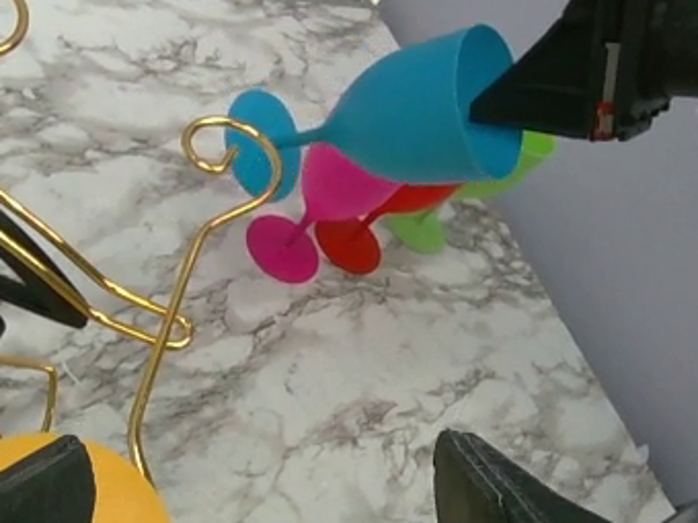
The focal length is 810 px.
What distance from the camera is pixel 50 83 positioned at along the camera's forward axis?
0.696 meters

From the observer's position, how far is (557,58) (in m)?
0.448

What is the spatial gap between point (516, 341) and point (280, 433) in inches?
12.93

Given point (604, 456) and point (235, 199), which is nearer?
point (235, 199)

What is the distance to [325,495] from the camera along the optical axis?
61.5 cm

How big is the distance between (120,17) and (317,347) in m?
0.380

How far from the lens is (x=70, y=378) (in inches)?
21.70

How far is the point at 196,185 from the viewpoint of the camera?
0.724 meters

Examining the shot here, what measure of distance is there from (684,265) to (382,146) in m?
0.512

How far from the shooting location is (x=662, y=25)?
0.409 meters

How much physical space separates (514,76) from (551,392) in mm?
458

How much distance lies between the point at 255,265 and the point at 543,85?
1.082 ft

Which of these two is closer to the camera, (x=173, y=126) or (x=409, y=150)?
(x=409, y=150)

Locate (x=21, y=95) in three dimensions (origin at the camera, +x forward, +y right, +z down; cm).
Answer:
(67.1, -27.3, -13.8)

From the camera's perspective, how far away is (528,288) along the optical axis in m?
0.917

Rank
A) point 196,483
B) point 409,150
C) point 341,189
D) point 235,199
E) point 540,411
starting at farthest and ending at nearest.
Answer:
point 540,411
point 235,199
point 341,189
point 196,483
point 409,150

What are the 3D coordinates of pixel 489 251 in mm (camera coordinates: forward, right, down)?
(914, 156, -10)

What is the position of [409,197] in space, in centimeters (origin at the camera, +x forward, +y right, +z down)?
(70.5, 5.1, -5.3)

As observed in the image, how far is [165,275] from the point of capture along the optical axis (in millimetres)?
648

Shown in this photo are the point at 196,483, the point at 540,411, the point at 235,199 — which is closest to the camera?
the point at 196,483

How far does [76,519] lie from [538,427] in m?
0.719

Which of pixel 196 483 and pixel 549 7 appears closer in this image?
pixel 196 483

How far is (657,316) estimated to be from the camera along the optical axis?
0.881m
